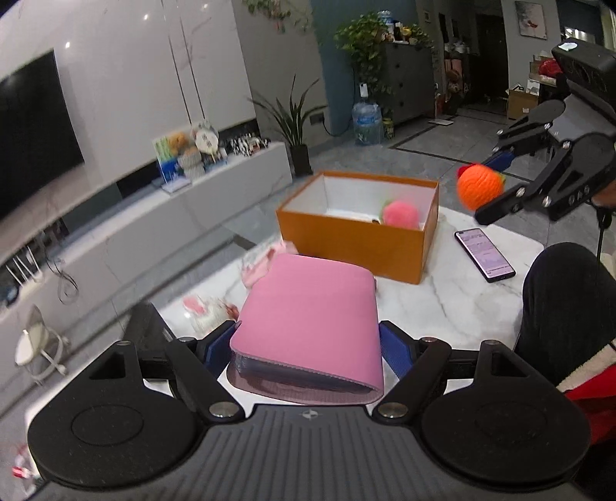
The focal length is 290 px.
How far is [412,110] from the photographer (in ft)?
8.98

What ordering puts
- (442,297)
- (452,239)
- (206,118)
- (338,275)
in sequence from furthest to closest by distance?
1. (206,118)
2. (452,239)
3. (442,297)
4. (338,275)

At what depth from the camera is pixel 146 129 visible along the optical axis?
4.513 feet

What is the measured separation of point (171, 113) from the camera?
144.7 cm

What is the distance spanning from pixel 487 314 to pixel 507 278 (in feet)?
0.38

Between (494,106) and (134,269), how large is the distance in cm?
575.8

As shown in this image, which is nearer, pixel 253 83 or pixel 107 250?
pixel 107 250

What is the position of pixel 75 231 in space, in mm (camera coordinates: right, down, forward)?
(-1378, -156, 1272)

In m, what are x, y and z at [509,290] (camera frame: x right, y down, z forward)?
(0.384, 0.062, 0.453)

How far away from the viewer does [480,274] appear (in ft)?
1.64

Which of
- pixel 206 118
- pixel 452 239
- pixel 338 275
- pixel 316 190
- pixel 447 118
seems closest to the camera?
pixel 338 275

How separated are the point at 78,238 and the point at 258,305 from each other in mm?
1761

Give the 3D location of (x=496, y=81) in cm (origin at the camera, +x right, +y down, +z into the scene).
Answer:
(372.0, -350.9, 399.8)

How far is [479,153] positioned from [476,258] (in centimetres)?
213.3

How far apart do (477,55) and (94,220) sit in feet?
20.96

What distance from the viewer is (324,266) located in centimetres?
16.9

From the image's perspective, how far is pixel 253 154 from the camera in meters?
1.75

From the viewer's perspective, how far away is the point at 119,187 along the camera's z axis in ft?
4.64

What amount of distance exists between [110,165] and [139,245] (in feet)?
1.69

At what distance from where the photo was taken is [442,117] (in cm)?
318.5

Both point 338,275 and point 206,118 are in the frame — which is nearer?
point 338,275

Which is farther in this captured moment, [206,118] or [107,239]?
[206,118]

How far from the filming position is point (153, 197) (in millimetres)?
1491
